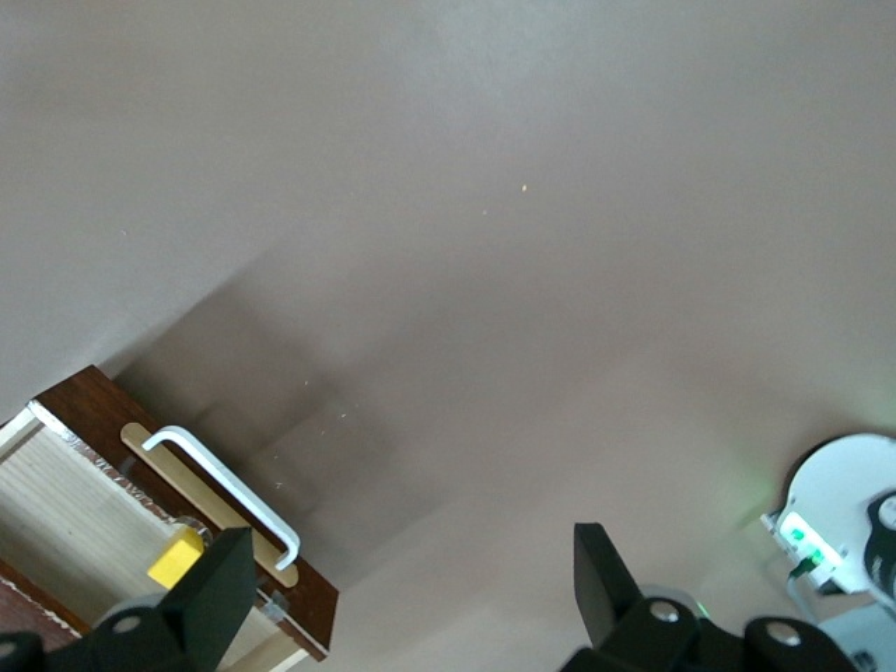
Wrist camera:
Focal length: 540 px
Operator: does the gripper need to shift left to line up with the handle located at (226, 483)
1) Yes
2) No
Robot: 1) Yes
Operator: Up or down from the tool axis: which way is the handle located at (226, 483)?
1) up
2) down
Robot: 2) down
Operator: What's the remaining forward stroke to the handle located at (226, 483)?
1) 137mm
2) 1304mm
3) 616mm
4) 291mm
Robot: 4) 291mm
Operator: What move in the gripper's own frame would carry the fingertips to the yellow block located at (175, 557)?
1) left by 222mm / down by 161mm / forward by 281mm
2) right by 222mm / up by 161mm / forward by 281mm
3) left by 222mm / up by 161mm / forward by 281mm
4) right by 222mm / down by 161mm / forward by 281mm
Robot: 1) left by 222mm / down by 161mm / forward by 281mm
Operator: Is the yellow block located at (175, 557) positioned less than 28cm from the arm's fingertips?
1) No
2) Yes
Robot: 1) No
